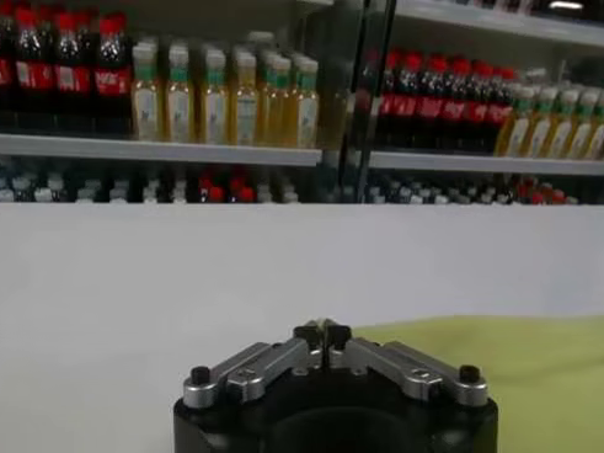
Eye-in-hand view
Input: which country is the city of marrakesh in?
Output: morocco
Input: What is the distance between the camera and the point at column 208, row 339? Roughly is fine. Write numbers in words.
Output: twenty-six centimetres
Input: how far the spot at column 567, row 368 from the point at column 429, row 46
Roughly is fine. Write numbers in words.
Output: one hundred twenty centimetres
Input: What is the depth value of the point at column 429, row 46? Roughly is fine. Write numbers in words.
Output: one hundred twenty-six centimetres
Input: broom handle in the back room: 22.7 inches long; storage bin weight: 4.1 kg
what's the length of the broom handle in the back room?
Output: the broom handle is 22.7 inches long.
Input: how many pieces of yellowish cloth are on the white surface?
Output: just one
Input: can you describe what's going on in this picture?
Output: a black and silver gripper is held over a white surface with a yellowish-green cloth lying on the right. behind it are shelves packed with bottles, some dark with red labels and caps and others filled with something golden. it looks like a shop or a drinks display.
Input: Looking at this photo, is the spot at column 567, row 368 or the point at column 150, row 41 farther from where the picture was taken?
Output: the point at column 150, row 41
